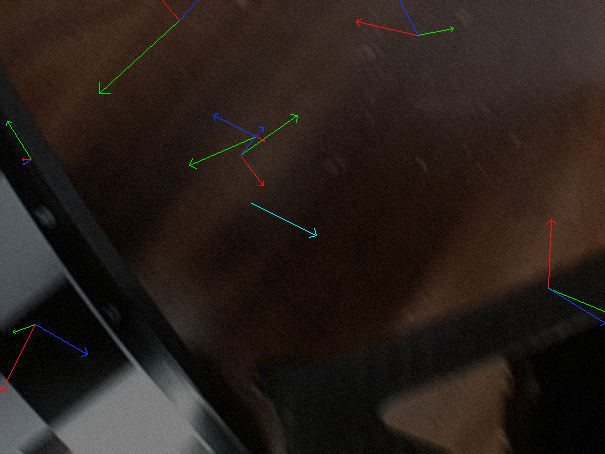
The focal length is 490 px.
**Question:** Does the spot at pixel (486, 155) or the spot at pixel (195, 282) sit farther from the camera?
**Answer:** spot at pixel (486, 155)

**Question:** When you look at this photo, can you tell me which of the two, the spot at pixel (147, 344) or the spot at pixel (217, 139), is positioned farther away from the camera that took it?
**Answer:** spot at pixel (217, 139)

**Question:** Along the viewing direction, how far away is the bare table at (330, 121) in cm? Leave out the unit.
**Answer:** 17.3

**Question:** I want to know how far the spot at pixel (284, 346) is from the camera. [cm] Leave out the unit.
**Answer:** 16.9

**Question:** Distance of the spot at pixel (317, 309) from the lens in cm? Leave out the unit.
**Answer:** 17.4

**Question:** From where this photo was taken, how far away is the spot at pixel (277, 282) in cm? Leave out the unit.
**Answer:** 16.6

